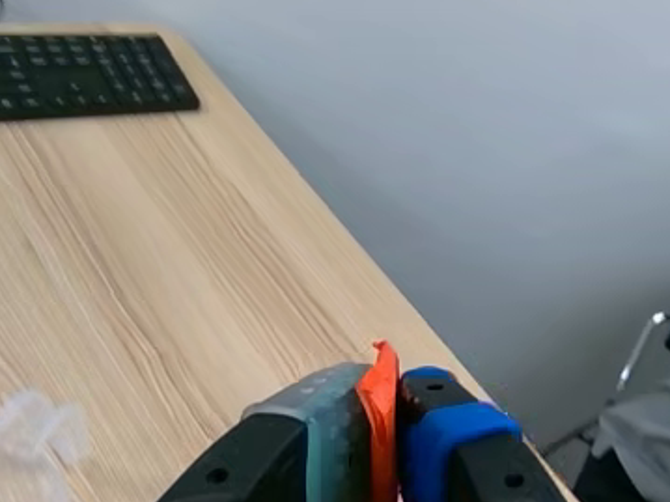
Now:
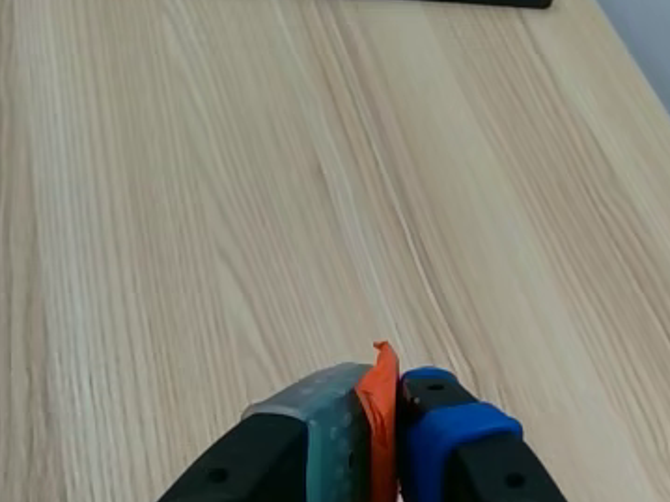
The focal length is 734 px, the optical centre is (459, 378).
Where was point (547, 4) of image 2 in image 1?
[196, 106]
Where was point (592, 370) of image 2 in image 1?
[246, 340]
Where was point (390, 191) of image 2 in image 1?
[86, 250]
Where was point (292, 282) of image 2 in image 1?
[18, 319]
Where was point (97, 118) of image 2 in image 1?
out of view
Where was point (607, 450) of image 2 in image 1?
[259, 386]
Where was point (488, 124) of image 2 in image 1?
[156, 196]
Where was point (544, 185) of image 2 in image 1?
[202, 231]
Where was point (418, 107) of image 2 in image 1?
[101, 191]
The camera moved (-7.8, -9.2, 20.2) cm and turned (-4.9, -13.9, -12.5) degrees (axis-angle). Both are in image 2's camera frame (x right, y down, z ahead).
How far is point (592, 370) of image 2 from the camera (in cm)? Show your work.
In image 1: (246, 340)
Lens distortion: small
With the camera's turn undone = (246, 340) rotated by (4.9, 13.9, 12.5) degrees = (447, 254)
Parallax in x = 447 - 592 = -145 px
Pixels from centre = 447 - 459 = -12 px
Depth = (focal length · move right - pixels from centre · move ahead) / parallax = (734 · (-7.8) - (-12) · 20.2) / (-145) = (-5725.2 - (-242.4)) / (-145) = -5482.8 / (-145) = 37.8 cm
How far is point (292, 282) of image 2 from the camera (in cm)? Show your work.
In image 1: (18, 319)
Lens distortion: too large to triangulate
Depth ≈ 35.1 cm
